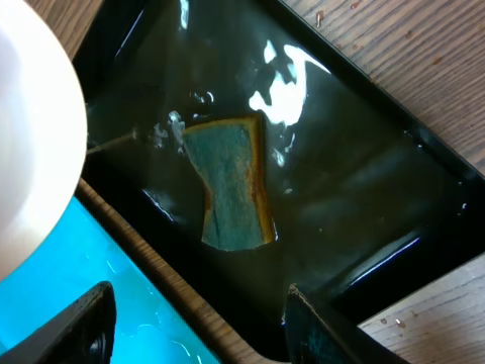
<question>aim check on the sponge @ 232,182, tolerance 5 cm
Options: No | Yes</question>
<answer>Yes</answer>
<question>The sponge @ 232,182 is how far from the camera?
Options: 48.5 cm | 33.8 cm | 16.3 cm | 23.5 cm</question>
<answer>23.5 cm</answer>
